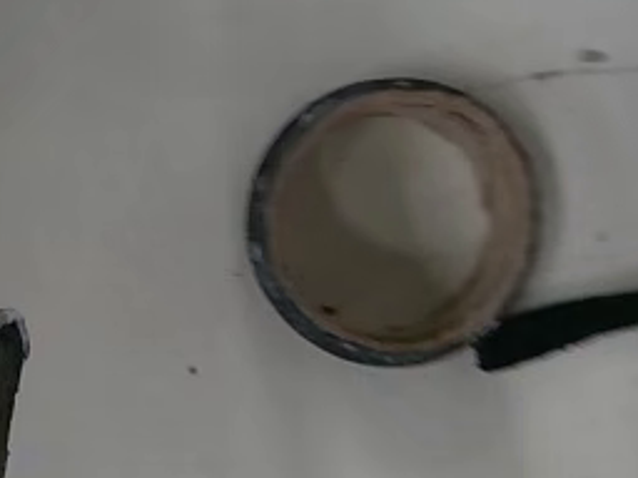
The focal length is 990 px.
width across the tape roll at (290, 242) (centimetres) ... 4.6
the tape roll at (290, 242) depth (from camera) (centimetres) ... 15.4
